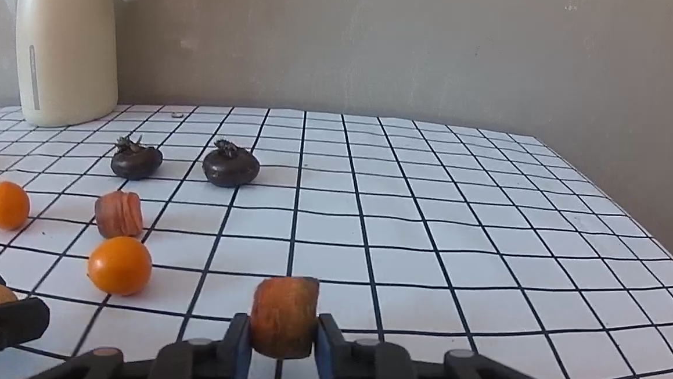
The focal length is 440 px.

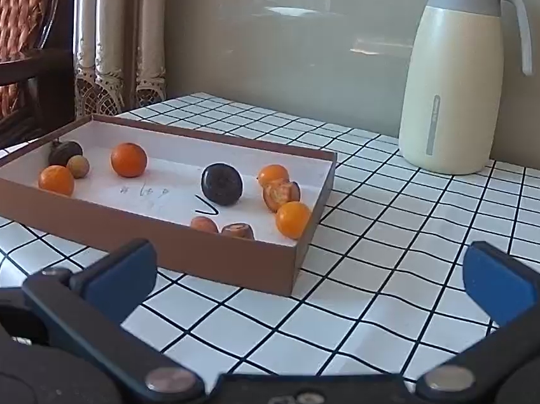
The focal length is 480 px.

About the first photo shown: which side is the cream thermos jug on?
left

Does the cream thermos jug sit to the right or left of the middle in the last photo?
right

